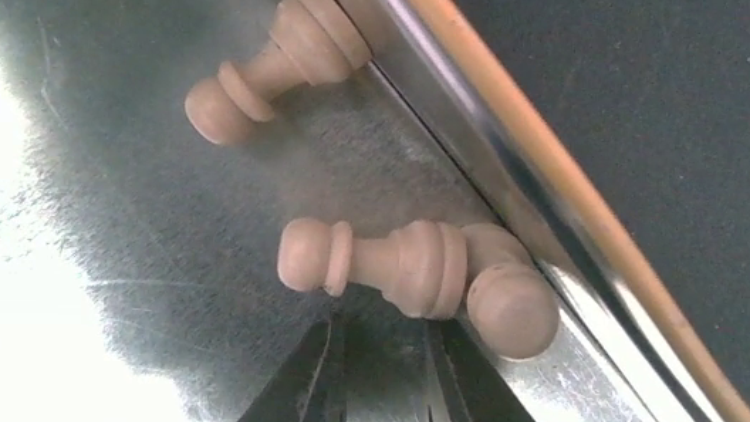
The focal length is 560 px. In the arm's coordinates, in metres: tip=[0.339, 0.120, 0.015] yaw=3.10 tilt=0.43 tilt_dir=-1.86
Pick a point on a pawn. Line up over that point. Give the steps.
Pawn: at (419, 266)
Spot straight below the gripper: (384, 345)
Error right in the image ≈ 0.004 m
Error up in the image ≈ 0.017 m
Image right, in the arm's axes = (cos(yaw), sin(yaw)) = (cos(3.10), sin(3.10)) = (-0.999, 0.042)
Image up, in the arm's axes = (-sin(yaw), cos(yaw)) = (-0.042, -0.999)
Move = error right * image right + error up * image up = 0.004 * (-0.999, 0.042) + 0.017 * (-0.042, -0.999) = (-0.005, -0.017) m
Goal = tip + move = (0.339, 0.120) + (-0.005, -0.017) = (0.334, 0.103) m
Length of the move = sqrt((-0.005)^2 + (-0.017)^2) = 0.018 m
Already lined up (within 0.02 m)? 0.018 < 0.02, so yes
